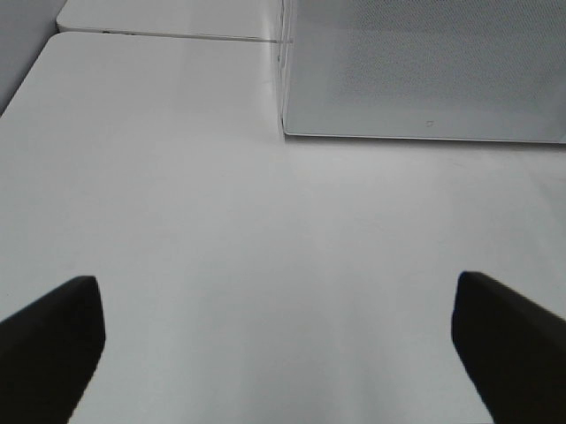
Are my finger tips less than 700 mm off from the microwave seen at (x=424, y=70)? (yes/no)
yes
